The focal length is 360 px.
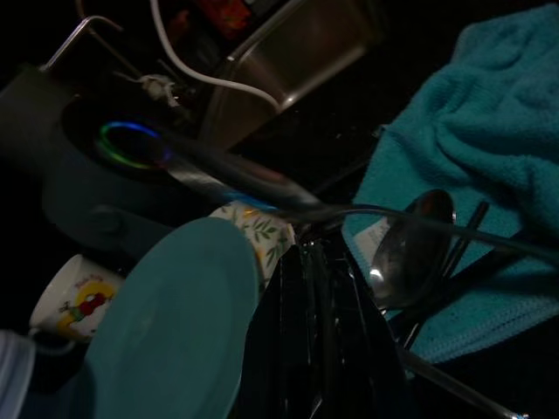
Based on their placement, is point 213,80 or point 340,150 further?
point 213,80

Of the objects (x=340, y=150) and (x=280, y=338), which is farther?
(x=340, y=150)

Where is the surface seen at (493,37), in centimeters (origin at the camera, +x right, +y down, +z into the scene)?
(12.6, -10.1, 21.5)

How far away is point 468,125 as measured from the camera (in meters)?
0.179

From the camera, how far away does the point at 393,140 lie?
0.702 feet

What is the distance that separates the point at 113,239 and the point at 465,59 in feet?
1.065

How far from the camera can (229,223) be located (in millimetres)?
268

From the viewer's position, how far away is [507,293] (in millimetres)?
147

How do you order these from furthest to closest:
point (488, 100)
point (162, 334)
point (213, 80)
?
point (213, 80) > point (162, 334) > point (488, 100)

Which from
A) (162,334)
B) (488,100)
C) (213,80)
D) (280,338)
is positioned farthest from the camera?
(213,80)

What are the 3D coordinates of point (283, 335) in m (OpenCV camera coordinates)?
(0.000, 0.026, 0.072)

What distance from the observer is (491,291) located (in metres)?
0.151

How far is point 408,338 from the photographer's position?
166 millimetres

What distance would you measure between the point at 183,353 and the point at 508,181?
0.218m

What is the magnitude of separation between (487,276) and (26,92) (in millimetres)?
381

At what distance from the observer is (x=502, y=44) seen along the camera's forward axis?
20.7 centimetres

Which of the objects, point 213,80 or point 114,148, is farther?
point 213,80

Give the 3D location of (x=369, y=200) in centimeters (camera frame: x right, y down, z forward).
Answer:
(5.1, -0.3, 21.7)

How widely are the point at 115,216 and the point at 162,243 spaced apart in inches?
2.18

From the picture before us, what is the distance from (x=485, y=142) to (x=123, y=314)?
0.306 metres

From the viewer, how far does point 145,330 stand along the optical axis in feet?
0.945

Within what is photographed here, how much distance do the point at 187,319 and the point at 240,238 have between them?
7.4cm

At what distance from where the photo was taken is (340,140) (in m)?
0.304
